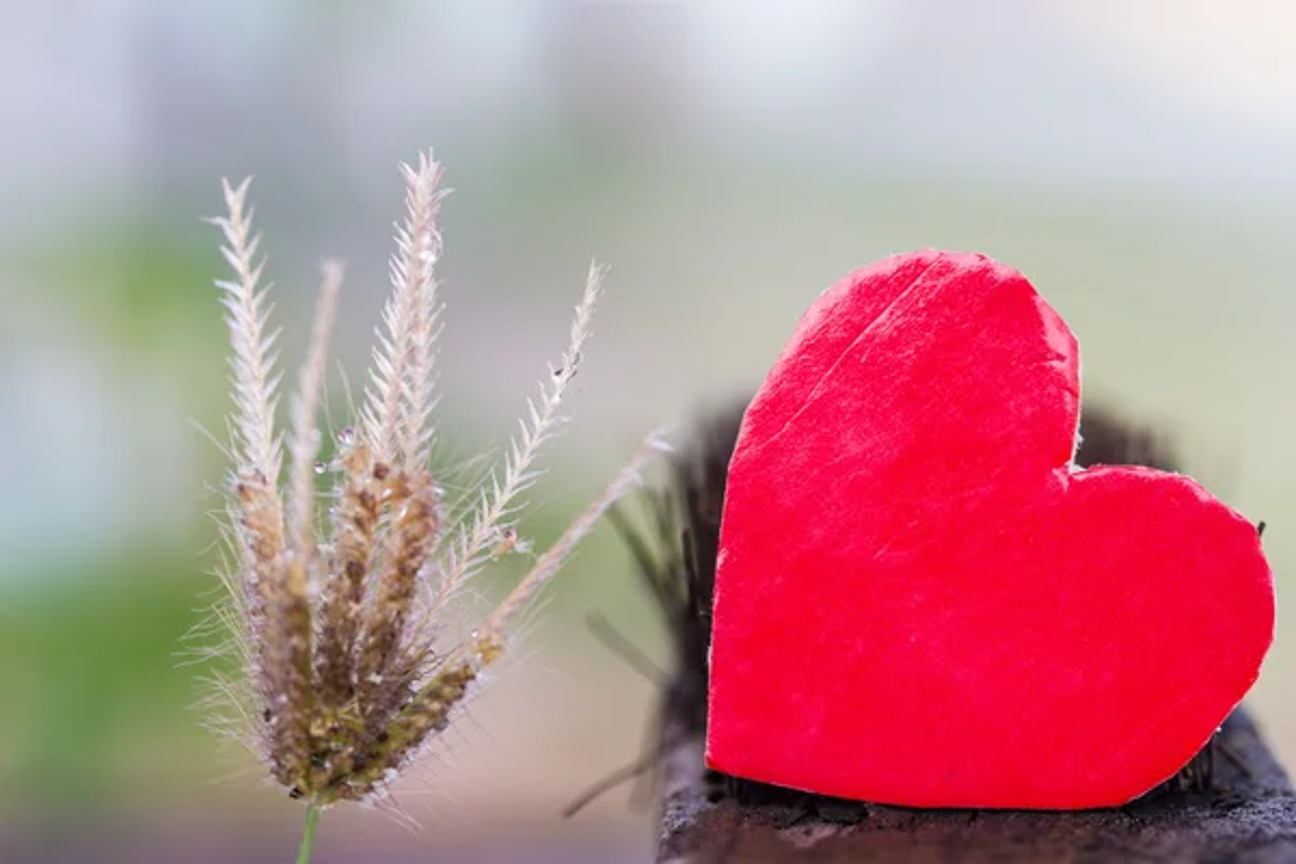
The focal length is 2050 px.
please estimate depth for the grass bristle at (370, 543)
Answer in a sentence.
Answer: In camera coordinates, the grass bristle at (370, 543) has a depth of 15.5 centimeters.
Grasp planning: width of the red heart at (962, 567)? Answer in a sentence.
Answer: The span of the red heart at (962, 567) from edge to edge is 4.5 centimeters.
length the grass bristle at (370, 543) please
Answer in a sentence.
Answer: At its longest, the grass bristle at (370, 543) measures roughly 4.9 centimeters.
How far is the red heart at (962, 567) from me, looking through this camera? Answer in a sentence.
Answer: The red heart at (962, 567) sits 16.2 centimeters from the camera.
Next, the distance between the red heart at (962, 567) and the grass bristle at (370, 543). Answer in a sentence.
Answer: The red heart at (962, 567) and the grass bristle at (370, 543) sit about 4.6 centimeters from each other.
